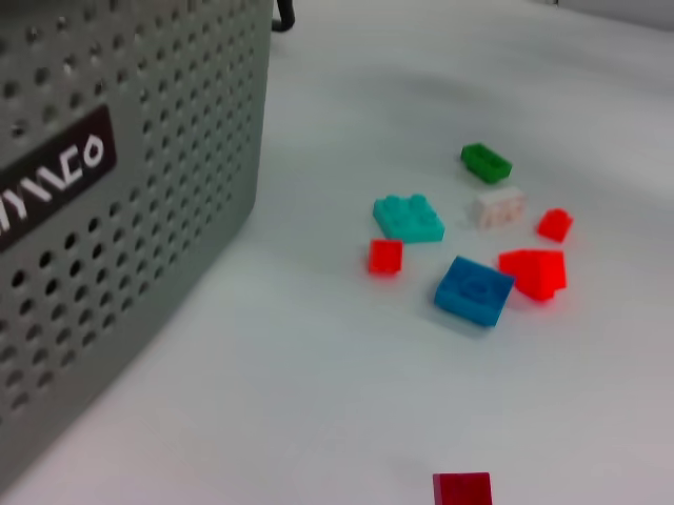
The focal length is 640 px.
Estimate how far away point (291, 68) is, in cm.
52.2
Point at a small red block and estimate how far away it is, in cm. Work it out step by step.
Position in the image: (384, 251)
Edges: (385, 240), (385, 274)
Apparent size = 274 − 240 = 34 px
Real size ≈ 1.7 cm
Distance = focal length × real size / apparent size = 640 × 1.7 / 34 = 32.0 cm
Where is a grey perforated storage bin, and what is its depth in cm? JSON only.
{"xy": [132, 99], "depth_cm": 19.9}
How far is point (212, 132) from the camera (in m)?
0.258
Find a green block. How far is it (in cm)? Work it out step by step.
Position in the image: (482, 162)
Edges: (462, 149), (505, 177)
Apparent size = √((505 − 462)² + (177 − 149)²) = 51 px
Real size ≈ 3.4 cm
Distance = focal length × real size / apparent size = 640 × 3.4 / 51 = 42.7 cm
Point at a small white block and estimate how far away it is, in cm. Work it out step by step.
Position in the image: (499, 207)
Edges: (496, 189), (504, 223)
Apparent size = √((504 − 496)² + (223 − 189)²) = 35 px
Real size ≈ 2.0 cm
Distance = focal length × real size / apparent size = 640 × 2.0 / 35 = 36.6 cm
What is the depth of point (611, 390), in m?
0.285
